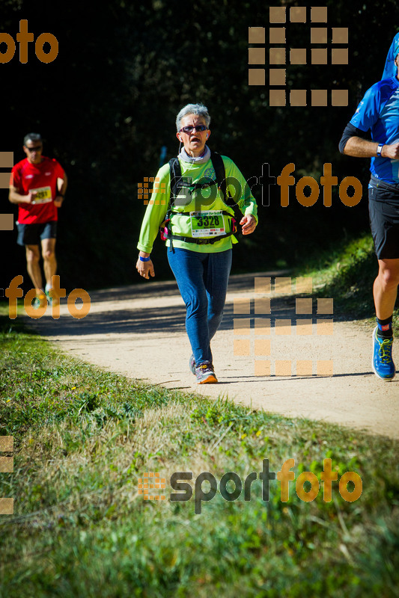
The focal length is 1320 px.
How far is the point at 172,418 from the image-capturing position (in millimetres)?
8141

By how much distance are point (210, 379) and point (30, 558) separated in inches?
150

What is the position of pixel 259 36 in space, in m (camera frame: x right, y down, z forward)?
(1.85, -8.13, 40.75)

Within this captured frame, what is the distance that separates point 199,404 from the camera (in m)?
8.59

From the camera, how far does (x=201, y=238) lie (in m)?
9.79

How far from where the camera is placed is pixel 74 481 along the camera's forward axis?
7.57 meters

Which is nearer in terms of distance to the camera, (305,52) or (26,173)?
(26,173)

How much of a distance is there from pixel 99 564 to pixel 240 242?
4002cm

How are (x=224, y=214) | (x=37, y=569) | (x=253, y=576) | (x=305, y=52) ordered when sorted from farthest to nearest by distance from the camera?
(x=305, y=52) > (x=224, y=214) > (x=37, y=569) > (x=253, y=576)

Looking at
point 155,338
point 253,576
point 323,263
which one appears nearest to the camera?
point 253,576

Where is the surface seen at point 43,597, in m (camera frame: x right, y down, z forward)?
(-0.63, 1.22, 5.37)

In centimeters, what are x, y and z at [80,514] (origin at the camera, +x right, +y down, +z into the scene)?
(-62, 113, 692)

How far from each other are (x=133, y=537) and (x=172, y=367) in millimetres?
5803

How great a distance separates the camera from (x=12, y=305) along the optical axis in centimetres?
2458

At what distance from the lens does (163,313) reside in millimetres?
20156

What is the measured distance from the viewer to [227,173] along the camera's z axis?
9.87 m

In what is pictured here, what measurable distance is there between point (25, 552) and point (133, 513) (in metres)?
0.56

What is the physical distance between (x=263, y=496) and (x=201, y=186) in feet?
14.1

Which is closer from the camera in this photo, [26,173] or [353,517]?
[353,517]

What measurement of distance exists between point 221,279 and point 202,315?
398mm

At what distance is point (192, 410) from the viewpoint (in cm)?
834

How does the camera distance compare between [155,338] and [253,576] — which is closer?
[253,576]

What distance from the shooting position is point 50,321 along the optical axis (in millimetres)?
19344
